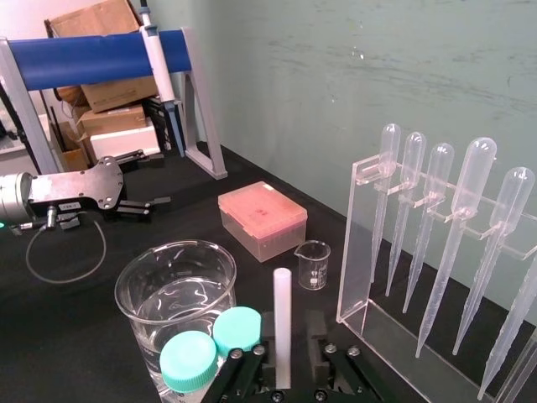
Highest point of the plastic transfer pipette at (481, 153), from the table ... 23.2 cm
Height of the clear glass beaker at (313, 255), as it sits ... 4.8 cm
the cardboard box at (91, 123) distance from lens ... 163.1 cm
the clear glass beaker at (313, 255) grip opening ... 3.3 cm
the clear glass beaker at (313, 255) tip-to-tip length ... 6.0 cm
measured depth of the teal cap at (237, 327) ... 21.6 cm
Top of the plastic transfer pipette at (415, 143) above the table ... 21.9 cm
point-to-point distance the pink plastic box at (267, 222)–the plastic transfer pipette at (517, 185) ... 30.3 cm
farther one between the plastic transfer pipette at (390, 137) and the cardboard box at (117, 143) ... the cardboard box
